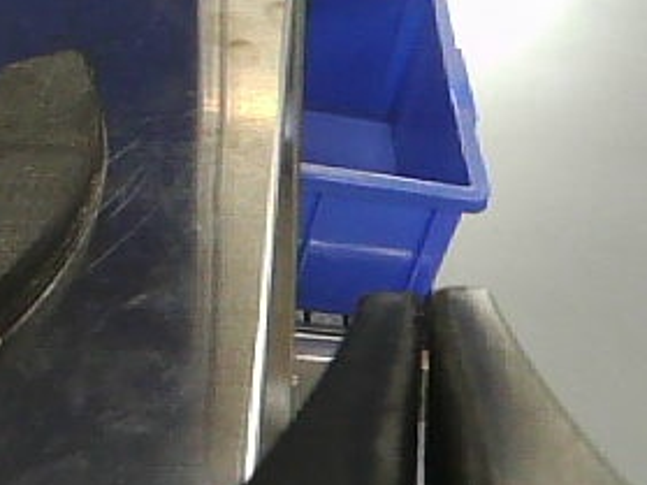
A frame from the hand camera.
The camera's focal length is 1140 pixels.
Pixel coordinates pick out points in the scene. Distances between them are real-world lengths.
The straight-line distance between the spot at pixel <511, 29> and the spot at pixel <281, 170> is 67 inches.
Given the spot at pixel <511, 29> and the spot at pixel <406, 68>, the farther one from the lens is the spot at pixel <511, 29>.
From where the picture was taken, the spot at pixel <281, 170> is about 14 inches away.
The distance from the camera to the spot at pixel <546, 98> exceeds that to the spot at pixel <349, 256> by 30 inches.
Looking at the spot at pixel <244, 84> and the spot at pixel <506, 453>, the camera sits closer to the spot at pixel <506, 453>.
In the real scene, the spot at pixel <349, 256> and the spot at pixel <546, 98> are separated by 34 inches, point to point.
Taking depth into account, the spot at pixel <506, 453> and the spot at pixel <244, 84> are 11 inches apart.
